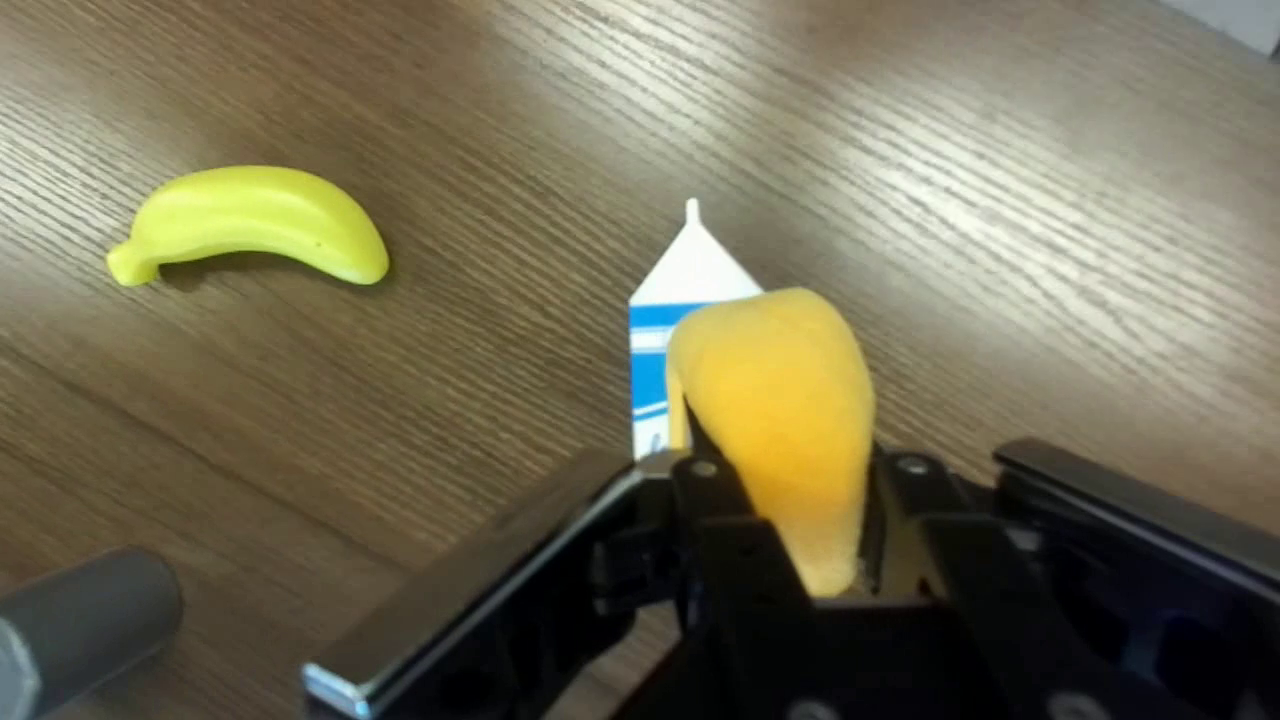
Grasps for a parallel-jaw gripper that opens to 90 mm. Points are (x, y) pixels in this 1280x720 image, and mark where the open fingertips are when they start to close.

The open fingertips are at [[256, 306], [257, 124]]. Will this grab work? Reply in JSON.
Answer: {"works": true}

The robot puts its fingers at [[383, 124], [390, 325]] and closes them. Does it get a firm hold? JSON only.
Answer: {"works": false, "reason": "slips"}

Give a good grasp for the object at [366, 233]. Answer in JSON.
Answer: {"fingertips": [[253, 148], [256, 282]]}

